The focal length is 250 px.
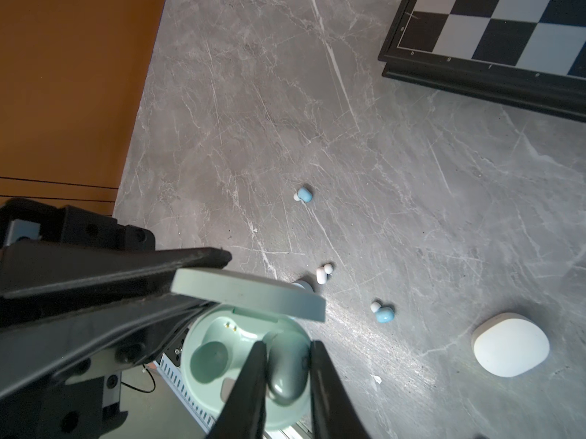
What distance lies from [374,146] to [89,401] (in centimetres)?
32.4

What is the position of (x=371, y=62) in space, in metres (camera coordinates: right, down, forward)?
(0.100, -0.190, 0.313)

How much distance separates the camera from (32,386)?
0.289 feet

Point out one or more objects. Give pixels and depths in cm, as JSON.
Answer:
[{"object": "lid", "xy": [248, 293], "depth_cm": 7.8}, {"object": "mint earbud", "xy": [286, 374], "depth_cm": 8.5}]

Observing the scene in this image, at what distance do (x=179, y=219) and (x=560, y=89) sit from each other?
0.533m

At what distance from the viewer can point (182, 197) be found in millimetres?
474

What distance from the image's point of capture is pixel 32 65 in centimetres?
42.5

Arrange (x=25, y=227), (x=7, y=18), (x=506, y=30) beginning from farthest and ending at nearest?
1. (x=7, y=18)
2. (x=506, y=30)
3. (x=25, y=227)

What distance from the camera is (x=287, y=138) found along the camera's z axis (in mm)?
368

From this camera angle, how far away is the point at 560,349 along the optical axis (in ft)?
0.784

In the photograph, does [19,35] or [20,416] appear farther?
[19,35]

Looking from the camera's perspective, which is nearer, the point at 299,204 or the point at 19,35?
the point at 299,204

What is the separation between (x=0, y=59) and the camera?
0.395 metres

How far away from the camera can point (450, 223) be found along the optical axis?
0.276 meters

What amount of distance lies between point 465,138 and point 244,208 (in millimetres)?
308

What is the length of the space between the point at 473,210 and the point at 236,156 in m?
0.335

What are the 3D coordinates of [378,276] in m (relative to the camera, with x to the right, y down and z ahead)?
(0.106, 0.066, 0.311)

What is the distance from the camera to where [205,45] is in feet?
1.462
